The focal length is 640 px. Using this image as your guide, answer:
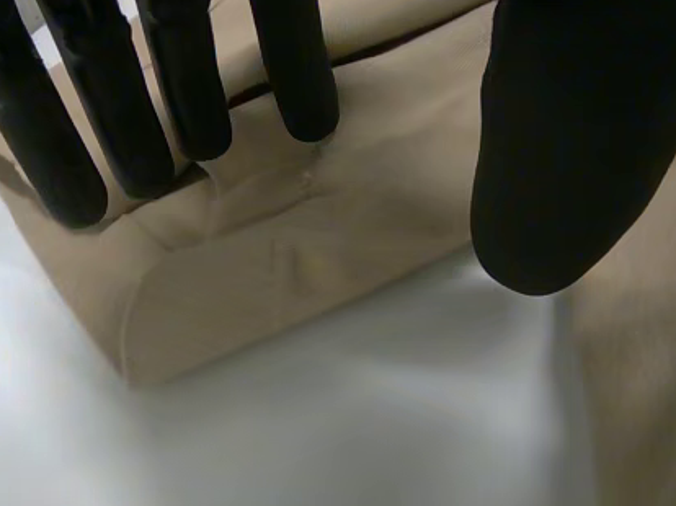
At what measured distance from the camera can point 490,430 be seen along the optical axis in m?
0.12

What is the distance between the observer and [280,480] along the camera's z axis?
12.2 cm

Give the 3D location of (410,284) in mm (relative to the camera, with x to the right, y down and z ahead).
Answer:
(16, 7, 146)

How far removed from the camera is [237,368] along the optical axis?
5.79 inches

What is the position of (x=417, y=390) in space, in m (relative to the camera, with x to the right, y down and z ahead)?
(0.015, 0.027, 0.126)

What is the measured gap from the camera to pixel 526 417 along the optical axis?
0.382 feet

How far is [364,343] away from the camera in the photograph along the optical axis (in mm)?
139

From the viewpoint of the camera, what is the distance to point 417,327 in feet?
0.45

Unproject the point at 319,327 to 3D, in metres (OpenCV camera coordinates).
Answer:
(-0.005, 0.017, 0.147)

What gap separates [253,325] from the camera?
0.506ft

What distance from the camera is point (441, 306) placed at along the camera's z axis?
0.458ft

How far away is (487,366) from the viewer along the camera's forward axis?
0.413 ft
